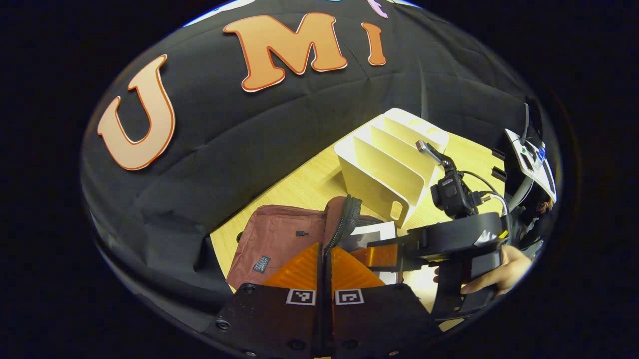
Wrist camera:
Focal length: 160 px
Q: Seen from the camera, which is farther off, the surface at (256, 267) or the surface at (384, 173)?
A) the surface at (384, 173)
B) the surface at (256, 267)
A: A) the surface at (384, 173)
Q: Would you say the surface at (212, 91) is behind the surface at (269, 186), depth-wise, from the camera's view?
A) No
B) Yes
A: A) No
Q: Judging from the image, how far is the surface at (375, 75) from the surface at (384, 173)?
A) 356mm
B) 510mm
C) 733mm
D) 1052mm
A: B) 510mm
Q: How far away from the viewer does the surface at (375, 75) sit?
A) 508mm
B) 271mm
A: A) 508mm
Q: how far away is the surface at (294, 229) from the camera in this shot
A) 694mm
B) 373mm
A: B) 373mm
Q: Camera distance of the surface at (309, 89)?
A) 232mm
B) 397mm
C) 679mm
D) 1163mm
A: B) 397mm
